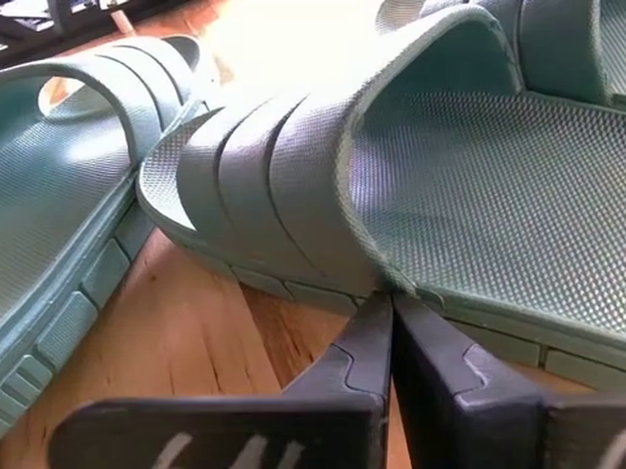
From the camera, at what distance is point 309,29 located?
0.306 meters

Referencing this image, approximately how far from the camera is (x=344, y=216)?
0.099 metres

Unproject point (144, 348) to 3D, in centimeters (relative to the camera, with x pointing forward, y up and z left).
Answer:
(15.5, -4.0, 5.9)

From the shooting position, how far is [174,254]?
0.183 m

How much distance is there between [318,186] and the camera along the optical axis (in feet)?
0.331

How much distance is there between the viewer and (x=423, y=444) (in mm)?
75

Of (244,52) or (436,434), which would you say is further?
(244,52)

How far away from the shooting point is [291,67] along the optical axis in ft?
0.898

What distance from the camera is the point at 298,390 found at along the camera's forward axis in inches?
2.37

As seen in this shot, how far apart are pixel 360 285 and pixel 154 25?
38.5 cm

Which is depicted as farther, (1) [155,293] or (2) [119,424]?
(1) [155,293]

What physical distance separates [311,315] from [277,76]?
18.1 centimetres

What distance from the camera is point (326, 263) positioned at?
0.380ft

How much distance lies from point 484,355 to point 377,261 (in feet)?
0.131

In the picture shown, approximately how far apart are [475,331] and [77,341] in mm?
141

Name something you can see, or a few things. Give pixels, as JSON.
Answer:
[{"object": "green slide", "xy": [477, 170]}]

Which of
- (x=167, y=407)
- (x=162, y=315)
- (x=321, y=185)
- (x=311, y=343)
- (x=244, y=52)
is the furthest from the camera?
(x=244, y=52)

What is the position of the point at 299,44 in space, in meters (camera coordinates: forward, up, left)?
(0.292, 0.130, 0.009)
